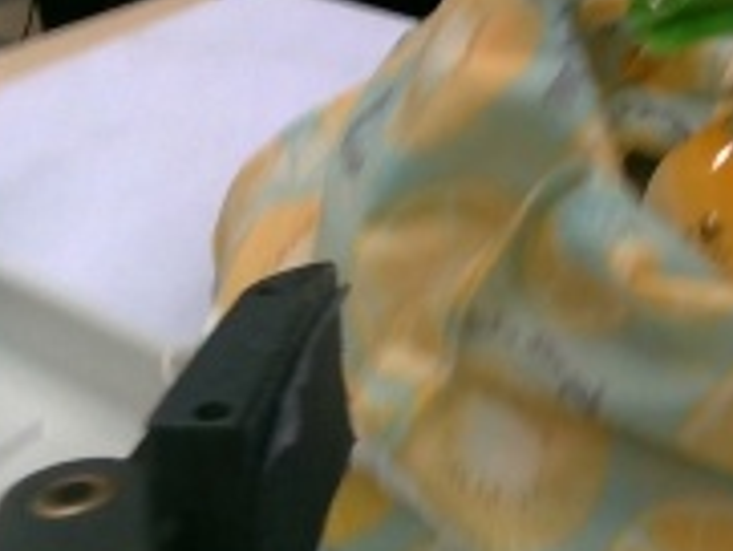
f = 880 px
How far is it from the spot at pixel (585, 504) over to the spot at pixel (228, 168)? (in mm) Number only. 310
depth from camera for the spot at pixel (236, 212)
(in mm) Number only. 238
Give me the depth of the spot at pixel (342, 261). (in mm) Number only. 189
